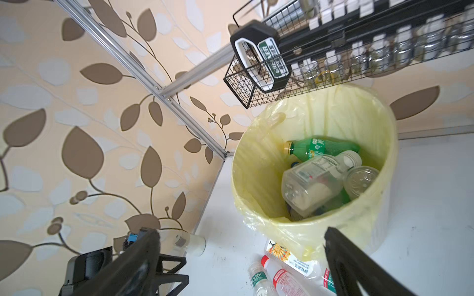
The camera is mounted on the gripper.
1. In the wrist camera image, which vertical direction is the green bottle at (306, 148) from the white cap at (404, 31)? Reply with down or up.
down
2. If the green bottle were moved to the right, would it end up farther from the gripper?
yes
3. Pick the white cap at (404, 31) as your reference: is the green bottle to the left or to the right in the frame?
left
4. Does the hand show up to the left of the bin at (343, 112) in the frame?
yes
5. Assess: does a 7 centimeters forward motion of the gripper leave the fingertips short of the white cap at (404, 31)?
yes
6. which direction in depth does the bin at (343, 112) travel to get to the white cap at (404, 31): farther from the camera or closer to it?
closer
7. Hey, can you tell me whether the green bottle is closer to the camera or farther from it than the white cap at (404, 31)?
farther
